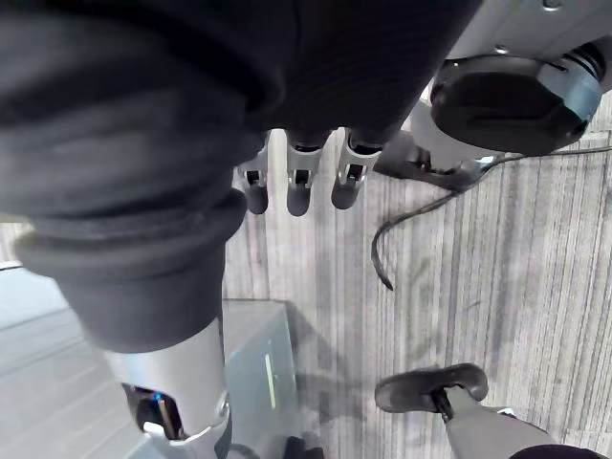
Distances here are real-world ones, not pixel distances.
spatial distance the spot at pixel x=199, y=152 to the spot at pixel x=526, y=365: 62.3 centimetres
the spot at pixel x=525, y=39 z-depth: 13.9 centimetres
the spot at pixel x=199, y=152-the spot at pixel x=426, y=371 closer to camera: the spot at pixel x=199, y=152
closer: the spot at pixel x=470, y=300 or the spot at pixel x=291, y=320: the spot at pixel x=470, y=300
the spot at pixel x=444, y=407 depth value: 48.3 centimetres
